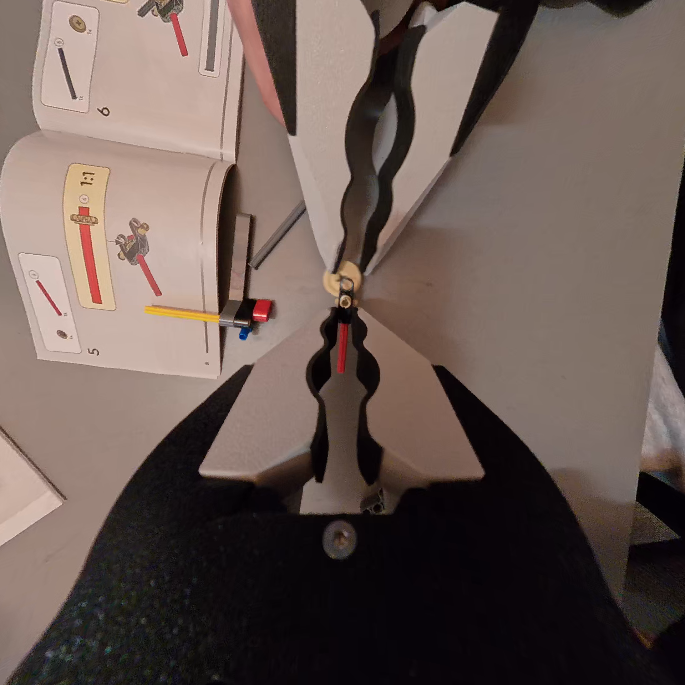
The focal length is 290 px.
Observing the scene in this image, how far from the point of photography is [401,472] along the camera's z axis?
6.6 cm

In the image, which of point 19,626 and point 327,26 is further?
point 19,626

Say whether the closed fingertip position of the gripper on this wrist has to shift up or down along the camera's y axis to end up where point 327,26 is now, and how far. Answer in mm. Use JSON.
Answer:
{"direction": "up", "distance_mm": 82}

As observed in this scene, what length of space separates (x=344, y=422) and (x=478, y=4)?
0.625 ft

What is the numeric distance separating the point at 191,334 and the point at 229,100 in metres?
0.132

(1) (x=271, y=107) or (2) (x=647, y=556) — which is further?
(2) (x=647, y=556)

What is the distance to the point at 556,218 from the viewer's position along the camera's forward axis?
7.13 inches

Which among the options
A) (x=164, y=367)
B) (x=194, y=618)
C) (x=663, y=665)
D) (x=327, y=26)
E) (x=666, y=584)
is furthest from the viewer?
(x=666, y=584)

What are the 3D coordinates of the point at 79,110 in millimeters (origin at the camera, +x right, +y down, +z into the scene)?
(-140, -124, 153)

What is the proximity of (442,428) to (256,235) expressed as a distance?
15.0 centimetres

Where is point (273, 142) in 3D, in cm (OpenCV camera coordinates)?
(-4.0, -11.6, 16.6)

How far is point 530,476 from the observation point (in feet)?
0.210

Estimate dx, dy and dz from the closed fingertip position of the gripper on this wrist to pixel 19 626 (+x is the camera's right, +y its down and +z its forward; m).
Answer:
(-0.207, 0.196, 0.031)

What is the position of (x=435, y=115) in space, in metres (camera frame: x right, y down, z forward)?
(0.035, -0.085, 0.108)

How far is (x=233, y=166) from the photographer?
0.546ft

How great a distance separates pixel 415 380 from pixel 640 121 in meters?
0.236

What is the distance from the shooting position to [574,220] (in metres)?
0.182

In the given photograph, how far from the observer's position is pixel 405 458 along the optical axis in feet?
0.220

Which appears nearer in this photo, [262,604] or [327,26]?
[262,604]

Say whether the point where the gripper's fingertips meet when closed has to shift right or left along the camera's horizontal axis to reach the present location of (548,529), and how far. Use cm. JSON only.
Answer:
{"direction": "right", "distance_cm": 4.0}

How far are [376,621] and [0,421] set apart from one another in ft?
0.807

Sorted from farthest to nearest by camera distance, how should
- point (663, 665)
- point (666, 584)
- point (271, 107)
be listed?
point (666, 584) > point (663, 665) > point (271, 107)

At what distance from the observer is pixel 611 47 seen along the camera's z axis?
172mm

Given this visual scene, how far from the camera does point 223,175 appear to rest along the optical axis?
15.2cm

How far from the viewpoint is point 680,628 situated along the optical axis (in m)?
0.240

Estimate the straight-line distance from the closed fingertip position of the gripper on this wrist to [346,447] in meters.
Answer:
0.090

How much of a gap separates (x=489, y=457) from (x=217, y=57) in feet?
0.752
